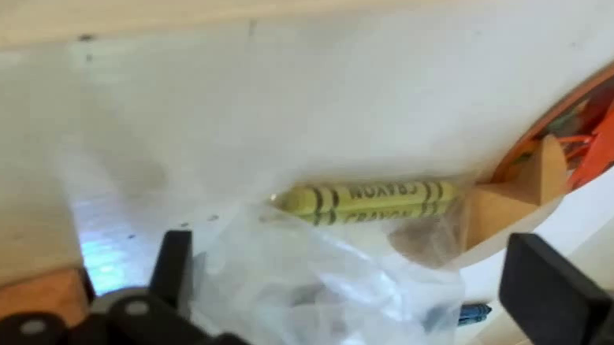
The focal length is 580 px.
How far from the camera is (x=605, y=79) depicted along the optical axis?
0.220 m

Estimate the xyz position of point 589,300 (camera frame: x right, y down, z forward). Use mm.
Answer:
(60, 28, 132)

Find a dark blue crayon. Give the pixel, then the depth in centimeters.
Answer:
[474, 313], 41.6 centimeters

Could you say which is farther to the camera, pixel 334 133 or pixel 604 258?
pixel 604 258

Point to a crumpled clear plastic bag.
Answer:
(333, 291)

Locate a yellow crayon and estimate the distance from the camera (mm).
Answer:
(374, 202), 199 mm

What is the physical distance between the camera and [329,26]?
0.132 m

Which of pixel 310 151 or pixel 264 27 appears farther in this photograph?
pixel 310 151

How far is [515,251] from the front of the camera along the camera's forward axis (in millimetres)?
160

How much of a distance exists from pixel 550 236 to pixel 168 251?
0.290m

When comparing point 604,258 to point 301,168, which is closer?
point 301,168

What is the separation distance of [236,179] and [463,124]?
83 mm

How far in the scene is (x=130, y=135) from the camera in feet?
0.415

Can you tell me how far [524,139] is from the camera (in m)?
0.230

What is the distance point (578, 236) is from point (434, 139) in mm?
245

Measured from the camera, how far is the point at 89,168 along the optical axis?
0.128 metres

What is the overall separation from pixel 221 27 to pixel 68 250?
0.075m

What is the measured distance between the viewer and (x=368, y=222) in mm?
212

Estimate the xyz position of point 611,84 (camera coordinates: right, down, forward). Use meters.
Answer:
(0.109, -0.032, 0.226)

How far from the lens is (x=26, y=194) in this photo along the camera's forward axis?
0.125 meters
